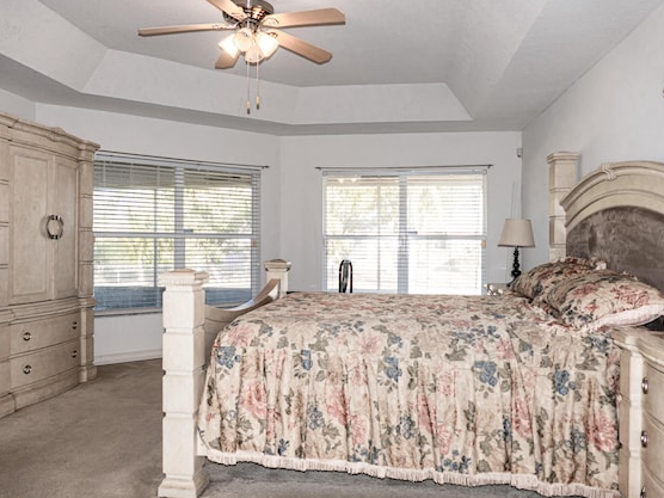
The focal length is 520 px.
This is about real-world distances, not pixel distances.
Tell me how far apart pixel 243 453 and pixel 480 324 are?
1165 mm

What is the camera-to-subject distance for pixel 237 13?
270cm

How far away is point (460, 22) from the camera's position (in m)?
3.57

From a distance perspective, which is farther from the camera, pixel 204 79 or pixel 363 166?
pixel 363 166

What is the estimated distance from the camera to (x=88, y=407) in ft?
11.3

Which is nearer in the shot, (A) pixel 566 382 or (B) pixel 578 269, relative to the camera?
(A) pixel 566 382

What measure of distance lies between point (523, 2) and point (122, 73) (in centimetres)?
316

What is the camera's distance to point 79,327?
4069 mm

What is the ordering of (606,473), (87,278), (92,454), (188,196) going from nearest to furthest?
1. (606,473)
2. (92,454)
3. (87,278)
4. (188,196)

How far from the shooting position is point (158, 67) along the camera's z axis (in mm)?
4407

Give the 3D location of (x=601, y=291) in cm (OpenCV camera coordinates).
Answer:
(115, 18, 225)

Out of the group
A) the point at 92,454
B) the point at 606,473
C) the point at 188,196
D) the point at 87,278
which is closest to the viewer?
the point at 606,473

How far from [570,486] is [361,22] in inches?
121

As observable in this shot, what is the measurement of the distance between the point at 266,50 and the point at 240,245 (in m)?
2.94

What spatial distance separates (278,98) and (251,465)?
11.5 feet

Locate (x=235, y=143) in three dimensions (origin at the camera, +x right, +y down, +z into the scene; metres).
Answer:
(-1.02, -1.11, 5.41)

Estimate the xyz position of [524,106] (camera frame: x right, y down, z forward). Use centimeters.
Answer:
(166, -123, 451)

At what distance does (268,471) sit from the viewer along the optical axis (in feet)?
8.23

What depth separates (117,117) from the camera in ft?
15.7

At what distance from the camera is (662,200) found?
7.88 ft

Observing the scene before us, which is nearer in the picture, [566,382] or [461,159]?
[566,382]

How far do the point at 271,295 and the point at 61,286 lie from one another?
1.72m

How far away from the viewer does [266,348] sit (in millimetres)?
2182
